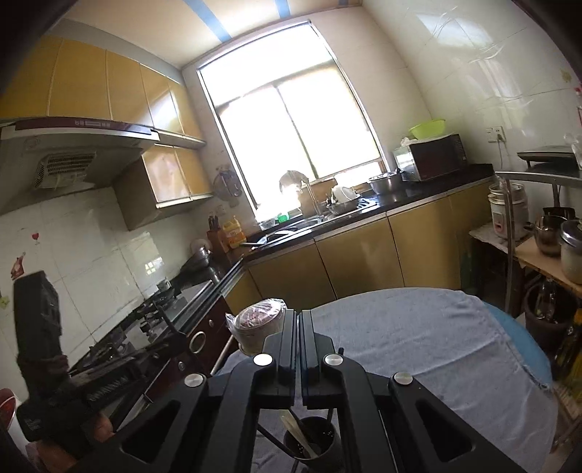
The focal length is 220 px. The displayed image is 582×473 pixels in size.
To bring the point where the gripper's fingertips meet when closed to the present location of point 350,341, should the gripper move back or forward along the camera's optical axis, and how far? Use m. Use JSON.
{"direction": "forward", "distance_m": 0.432}

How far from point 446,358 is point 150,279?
1478 mm

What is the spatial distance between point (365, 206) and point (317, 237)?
361 millimetres

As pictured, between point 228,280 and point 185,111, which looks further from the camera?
point 185,111

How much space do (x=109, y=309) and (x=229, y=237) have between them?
110.5 cm

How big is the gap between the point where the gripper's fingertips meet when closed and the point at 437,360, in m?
0.428

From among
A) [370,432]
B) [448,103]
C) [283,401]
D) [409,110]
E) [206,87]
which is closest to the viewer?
[370,432]

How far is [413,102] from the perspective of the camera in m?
1.332

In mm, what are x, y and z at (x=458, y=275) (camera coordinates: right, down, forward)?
(1069, 127, 1177)

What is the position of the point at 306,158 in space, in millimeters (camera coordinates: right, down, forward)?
(87, -784, 1669)

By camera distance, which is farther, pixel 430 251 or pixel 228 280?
pixel 430 251

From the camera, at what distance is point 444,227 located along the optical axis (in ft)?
3.606

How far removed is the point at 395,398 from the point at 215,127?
2011mm

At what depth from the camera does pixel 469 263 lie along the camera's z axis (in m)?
1.127

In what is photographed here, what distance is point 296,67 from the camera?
1396 mm

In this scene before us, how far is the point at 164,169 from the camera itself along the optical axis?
1149mm

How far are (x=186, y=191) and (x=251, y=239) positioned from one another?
2.101ft

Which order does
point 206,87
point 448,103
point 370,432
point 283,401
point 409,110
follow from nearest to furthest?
point 370,432 < point 283,401 < point 448,103 < point 409,110 < point 206,87

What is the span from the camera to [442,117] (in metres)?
1.203

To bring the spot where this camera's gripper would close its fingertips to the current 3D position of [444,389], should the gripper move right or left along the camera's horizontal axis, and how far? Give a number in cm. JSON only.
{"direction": "right", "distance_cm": 28.2}

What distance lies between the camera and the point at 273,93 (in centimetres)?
150.2

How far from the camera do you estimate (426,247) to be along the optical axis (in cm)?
115.2

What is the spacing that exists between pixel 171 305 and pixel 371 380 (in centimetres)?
99.9

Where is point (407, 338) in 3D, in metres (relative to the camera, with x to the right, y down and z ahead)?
(0.277, 0.202, 0.475)

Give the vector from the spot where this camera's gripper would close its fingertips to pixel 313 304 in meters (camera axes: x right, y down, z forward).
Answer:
(0.107, 0.254, 1.205)

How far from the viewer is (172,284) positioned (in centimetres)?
129.2

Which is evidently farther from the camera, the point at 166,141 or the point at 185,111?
the point at 185,111
